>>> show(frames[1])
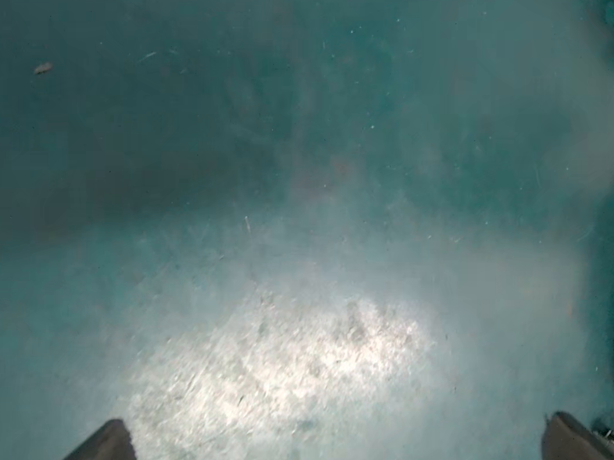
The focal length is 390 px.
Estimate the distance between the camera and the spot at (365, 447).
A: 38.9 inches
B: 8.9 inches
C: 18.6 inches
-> B
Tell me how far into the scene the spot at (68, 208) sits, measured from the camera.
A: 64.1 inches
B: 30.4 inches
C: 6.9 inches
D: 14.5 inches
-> C
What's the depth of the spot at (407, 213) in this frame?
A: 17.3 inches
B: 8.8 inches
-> B
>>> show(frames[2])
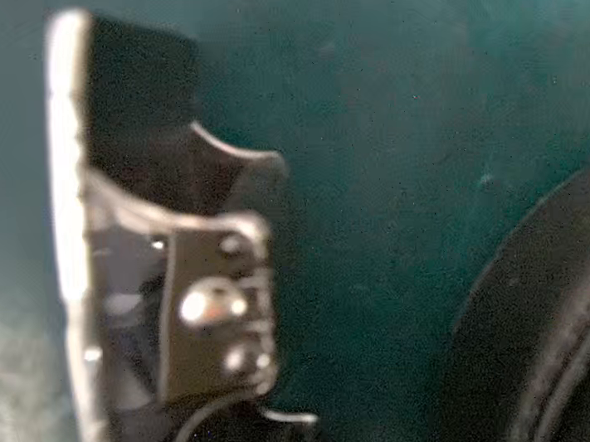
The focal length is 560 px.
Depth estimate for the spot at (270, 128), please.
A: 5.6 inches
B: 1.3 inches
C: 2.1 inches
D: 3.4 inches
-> D
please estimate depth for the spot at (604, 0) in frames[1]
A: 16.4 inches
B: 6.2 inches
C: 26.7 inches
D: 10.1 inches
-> D
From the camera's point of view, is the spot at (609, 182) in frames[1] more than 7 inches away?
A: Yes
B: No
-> A
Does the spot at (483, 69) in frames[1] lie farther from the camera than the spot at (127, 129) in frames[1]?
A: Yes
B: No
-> A
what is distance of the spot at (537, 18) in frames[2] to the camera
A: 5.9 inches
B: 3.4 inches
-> B
